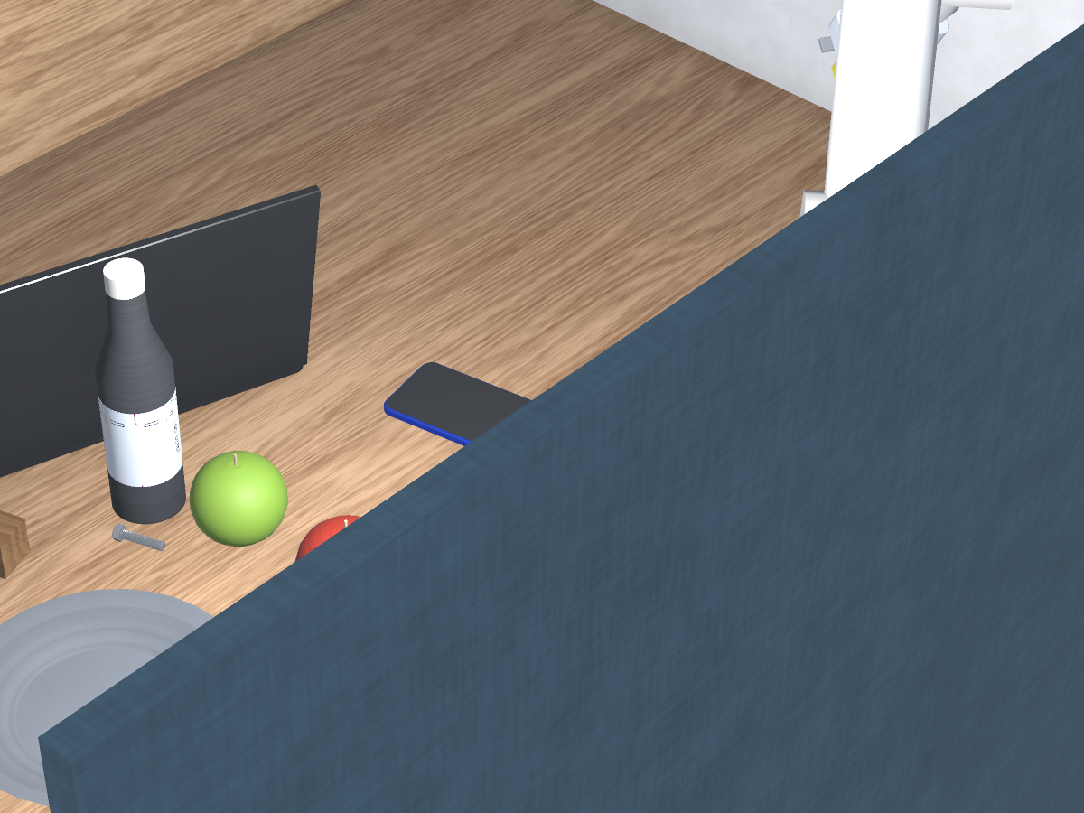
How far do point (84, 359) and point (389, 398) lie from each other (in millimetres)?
270

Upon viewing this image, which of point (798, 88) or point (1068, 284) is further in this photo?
point (798, 88)

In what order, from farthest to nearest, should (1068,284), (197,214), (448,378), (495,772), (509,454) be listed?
(197,214) → (448,378) → (1068,284) → (495,772) → (509,454)

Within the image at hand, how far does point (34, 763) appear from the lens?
1.708m

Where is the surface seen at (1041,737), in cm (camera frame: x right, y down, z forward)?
(39.3, 26.0, 187.4)

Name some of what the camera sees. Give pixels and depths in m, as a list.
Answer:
- bolt (136, 537): 1.890 m
- bottle (138, 404): 1.837 m

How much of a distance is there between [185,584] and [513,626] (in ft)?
2.507

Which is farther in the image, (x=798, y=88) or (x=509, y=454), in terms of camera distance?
(x=798, y=88)

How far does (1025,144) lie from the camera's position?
134.7cm

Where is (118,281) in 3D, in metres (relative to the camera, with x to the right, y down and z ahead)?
(-0.316, -0.093, 1.780)

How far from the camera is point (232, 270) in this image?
192.1 centimetres

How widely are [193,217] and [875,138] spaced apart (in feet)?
2.373

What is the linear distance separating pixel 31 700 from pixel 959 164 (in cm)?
83.7

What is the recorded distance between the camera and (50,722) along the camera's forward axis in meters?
1.743

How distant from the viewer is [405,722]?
111.0 centimetres

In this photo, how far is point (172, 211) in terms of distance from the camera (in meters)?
2.253

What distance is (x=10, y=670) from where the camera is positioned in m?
1.773

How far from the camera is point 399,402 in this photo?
2.028 metres
